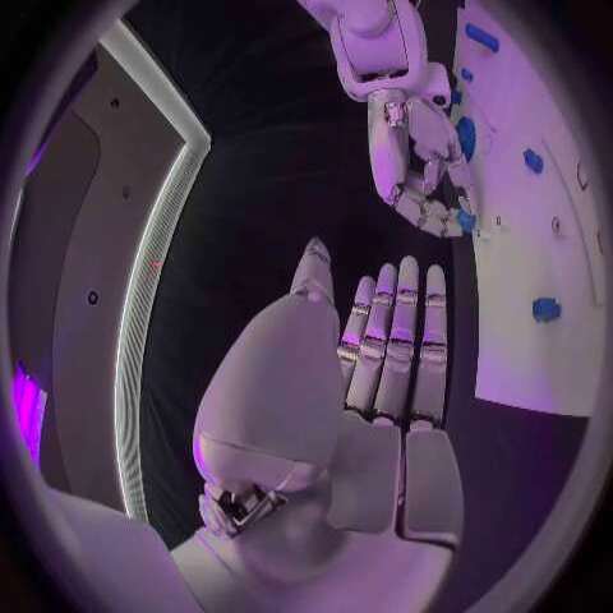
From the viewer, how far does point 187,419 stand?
2.213ft

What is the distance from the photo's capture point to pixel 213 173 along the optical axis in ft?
3.388

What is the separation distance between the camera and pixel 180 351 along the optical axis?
0.765 m

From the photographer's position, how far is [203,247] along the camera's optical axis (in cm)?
86.7

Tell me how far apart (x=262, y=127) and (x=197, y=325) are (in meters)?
1.186

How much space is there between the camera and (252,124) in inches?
40.26

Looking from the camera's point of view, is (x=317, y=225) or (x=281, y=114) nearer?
(x=317, y=225)

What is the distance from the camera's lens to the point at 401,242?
1.872 ft

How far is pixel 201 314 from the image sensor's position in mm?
770

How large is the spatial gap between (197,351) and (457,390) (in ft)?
3.118

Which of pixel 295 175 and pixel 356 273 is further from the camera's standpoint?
pixel 295 175

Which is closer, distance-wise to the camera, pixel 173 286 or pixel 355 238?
pixel 355 238

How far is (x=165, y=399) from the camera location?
2.414 feet

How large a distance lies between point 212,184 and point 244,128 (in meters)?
0.491

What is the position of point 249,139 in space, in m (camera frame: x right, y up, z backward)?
(-0.441, 0.970, -1.002)

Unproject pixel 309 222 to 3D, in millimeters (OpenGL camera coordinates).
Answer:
(-2, 279, -698)

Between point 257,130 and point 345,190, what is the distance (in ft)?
2.953

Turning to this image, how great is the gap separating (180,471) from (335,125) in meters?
1.810

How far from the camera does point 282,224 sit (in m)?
0.736

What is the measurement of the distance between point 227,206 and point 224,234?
0.535 ft

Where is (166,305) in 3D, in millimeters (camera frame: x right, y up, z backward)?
(-905, 1, -875)
